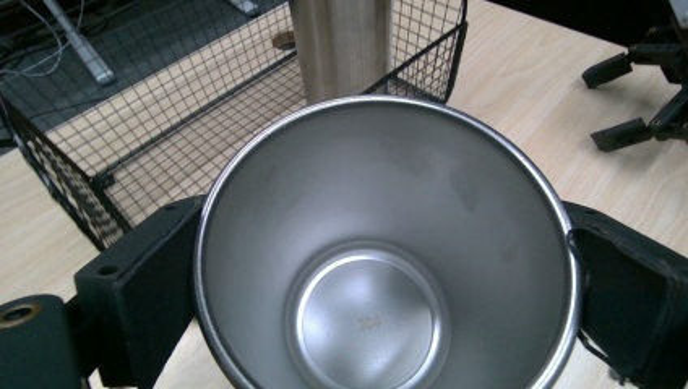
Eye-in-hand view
Query: Tell me how far into the scene the spot at pixel x=481, y=363 sits, measured from the camera.
Result: Roughly 9.1 centimetres.
Query: please estimate depth for the spot at pixel x=380, y=177
Result: Somewhere near 10.9 centimetres.
Query: What's the depth of the spot at pixel x=494, y=88 in this frame?
Result: It's about 40.8 centimetres away.
Query: If I'm looking through this camera, how far away is the spot at pixel x=448, y=320?
Result: It's 10.7 centimetres away.
Query: Camera distance of the spot at pixel x=93, y=81?
Result: Approximately 150.3 centimetres.
Query: What distance separates the spot at pixel x=208, y=64 from the camera?
Result: Somewhere near 46.4 centimetres.
Query: In this image, is the spot at pixel x=140, y=149 over 50 centimetres away from the camera? Return a boolean.
Result: False
